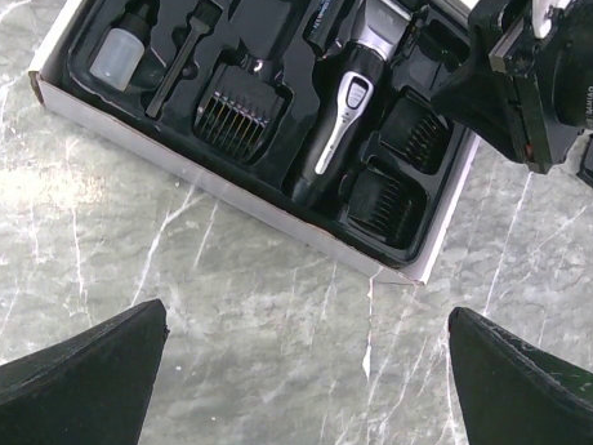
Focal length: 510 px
If the arm picks up objects in order from the left of the image to the right, which does it grab first, the black hair clipper at (x=380, y=26) or the small white bottle at (x=119, y=57)?
Answer:
the small white bottle
From the camera's view, the small white bottle at (x=119, y=57) is not on which side of the black hair clipper at (x=380, y=26): left or right?
Answer:
right
Would the NumPy slice img[:, :img.shape[1] // 2] include the part of the box at (x=409, y=265)?
Answer:
no
